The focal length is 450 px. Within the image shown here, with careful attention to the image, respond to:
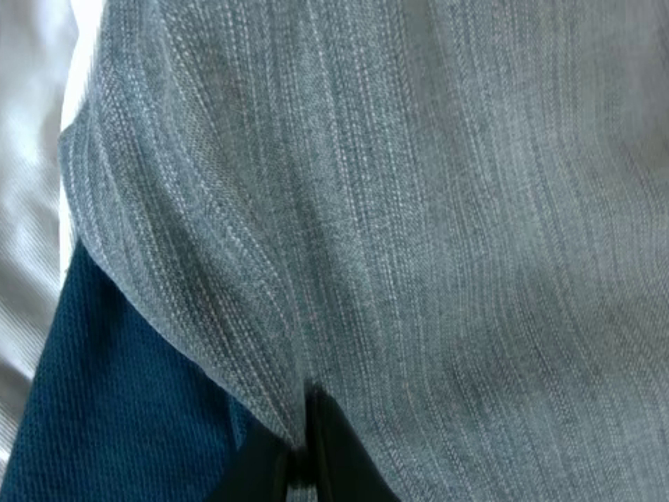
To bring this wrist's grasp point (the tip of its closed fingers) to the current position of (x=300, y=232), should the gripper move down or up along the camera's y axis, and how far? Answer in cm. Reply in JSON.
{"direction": "up", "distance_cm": 3.9}

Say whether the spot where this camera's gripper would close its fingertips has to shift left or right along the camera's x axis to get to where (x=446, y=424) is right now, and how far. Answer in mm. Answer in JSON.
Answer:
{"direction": "right", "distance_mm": 32}

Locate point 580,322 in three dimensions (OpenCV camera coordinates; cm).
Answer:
(6.1, 1.8, 11.5)

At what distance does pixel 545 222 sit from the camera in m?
0.112

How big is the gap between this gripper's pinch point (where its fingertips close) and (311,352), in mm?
13

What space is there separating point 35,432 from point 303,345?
0.196 feet

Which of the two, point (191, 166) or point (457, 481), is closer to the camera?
point (191, 166)

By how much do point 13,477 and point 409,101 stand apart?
11.7 centimetres

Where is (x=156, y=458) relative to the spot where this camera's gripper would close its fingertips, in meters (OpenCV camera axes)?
(-0.034, 0.011, 0.003)

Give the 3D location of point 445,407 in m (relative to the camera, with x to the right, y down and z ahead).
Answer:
(0.026, 0.037, 0.108)

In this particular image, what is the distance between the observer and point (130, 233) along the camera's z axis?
0.280 ft

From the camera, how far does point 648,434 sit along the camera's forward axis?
0.381 feet

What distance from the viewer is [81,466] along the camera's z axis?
9.3cm

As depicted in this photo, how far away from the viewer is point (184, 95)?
3.43 inches

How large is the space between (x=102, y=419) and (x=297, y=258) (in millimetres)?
55

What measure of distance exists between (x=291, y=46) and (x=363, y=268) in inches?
1.98

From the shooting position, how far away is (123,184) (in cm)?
8.5

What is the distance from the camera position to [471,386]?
0.109 meters

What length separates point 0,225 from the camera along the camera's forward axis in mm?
91

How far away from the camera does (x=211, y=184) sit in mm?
88

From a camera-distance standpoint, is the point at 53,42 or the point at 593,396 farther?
the point at 593,396

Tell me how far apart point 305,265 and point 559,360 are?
0.220ft

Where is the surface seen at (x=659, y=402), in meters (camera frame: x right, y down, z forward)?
(0.081, 0.038, 0.117)

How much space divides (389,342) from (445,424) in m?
0.024
